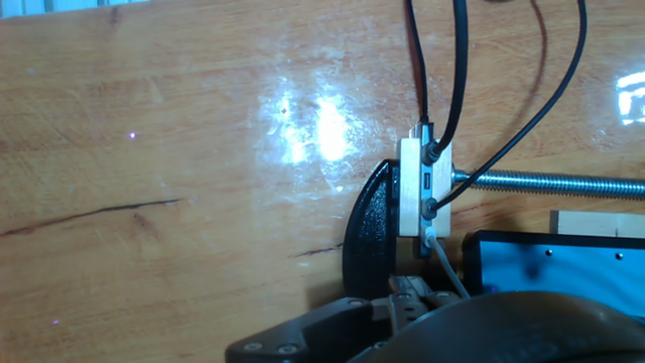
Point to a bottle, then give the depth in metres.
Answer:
No bottle in view, so I can't say.
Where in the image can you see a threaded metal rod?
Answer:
(554, 184)
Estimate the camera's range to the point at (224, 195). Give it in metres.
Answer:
0.375 m
